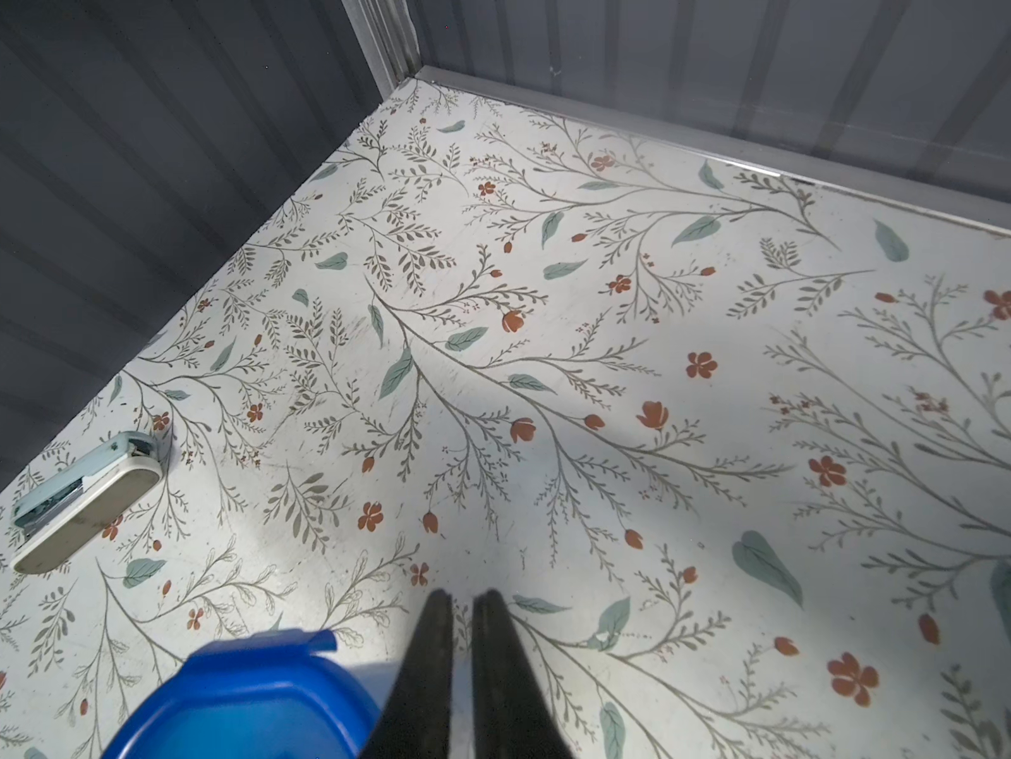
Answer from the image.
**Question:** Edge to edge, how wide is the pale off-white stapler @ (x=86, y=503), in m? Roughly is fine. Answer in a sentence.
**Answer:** The true width of the pale off-white stapler @ (x=86, y=503) is 0.05 m.

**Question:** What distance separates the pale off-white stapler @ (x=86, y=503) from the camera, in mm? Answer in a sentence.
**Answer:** Seen from the camera, the pale off-white stapler @ (x=86, y=503) lies at a depth of 289 mm.

